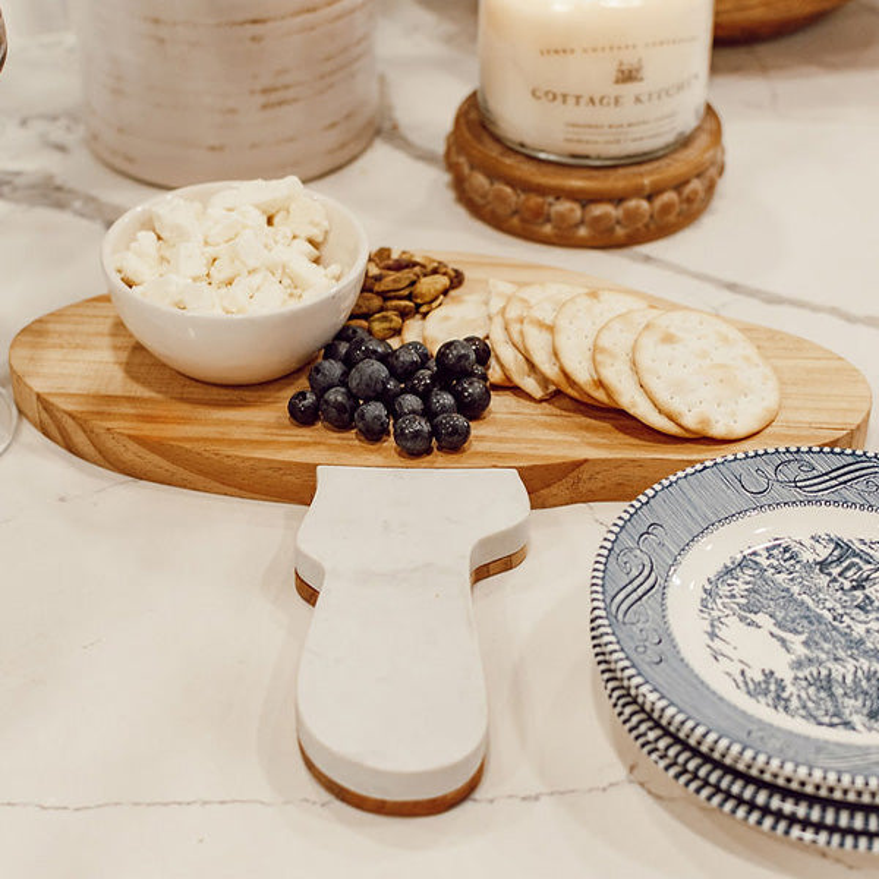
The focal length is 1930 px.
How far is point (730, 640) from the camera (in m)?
0.69
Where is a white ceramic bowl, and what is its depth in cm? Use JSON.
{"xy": [239, 331], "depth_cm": 79.2}
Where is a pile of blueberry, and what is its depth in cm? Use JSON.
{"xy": [397, 390], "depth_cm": 80.2}
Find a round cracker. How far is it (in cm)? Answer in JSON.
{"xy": [706, 375], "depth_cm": 80.3}
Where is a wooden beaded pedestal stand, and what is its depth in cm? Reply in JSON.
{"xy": [580, 186], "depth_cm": 92.3}
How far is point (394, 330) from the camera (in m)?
0.86
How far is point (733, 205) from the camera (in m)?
1.00
